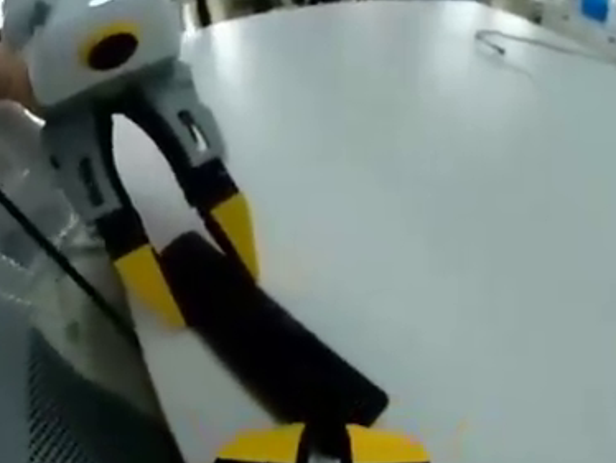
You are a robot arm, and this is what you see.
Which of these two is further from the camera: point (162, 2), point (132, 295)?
point (132, 295)
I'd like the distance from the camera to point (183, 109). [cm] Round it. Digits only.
17
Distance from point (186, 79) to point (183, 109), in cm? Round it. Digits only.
2
